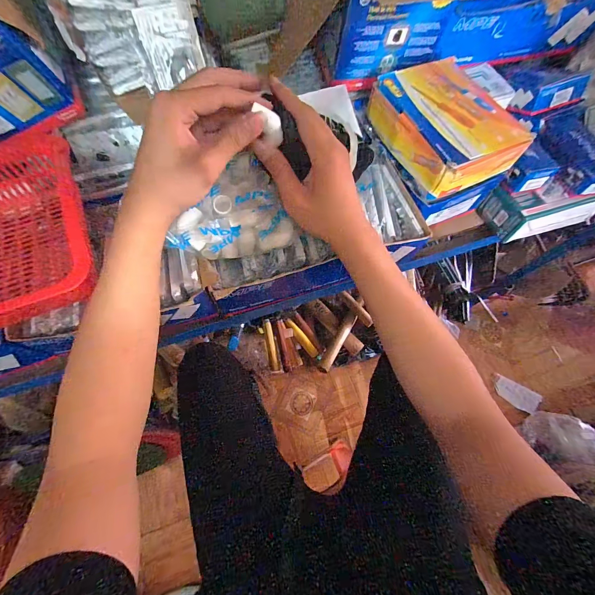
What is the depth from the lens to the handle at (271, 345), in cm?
87.0
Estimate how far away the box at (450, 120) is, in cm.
41.5
